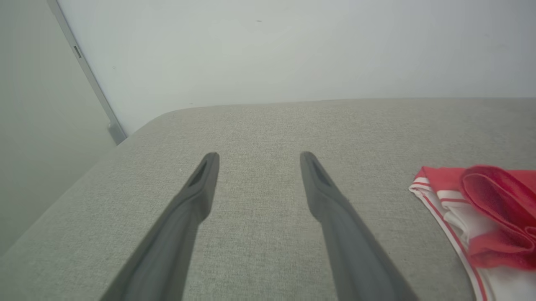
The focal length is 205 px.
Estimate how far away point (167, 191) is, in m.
0.263
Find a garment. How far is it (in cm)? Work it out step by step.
Position in the image: (481, 217)
Edges: (472, 166), (472, 286)
Span in pixels = 286 - 166 = 120 px
True span ≈ 9.6 cm
Depth = focal length * true span / span in pixels = 205 * 9.6 / 120 = 16.4 cm
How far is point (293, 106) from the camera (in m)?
0.455
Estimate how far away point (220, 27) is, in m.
0.580
